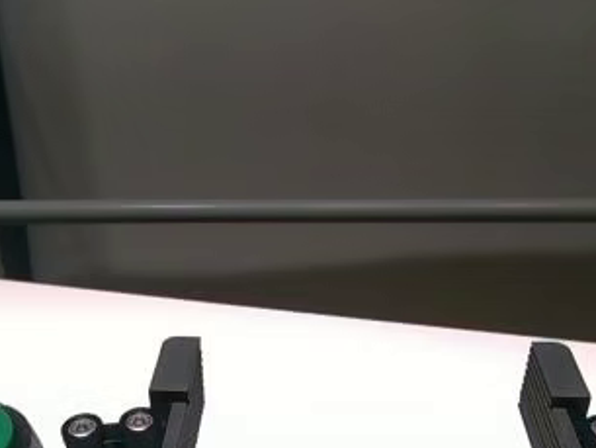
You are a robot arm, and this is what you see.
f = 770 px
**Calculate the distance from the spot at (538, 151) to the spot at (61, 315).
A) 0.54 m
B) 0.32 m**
A

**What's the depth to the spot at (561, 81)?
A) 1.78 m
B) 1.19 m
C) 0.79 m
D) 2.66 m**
C

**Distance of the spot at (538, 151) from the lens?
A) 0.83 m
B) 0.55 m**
A

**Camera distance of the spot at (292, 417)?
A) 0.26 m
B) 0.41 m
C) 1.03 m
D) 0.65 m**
B

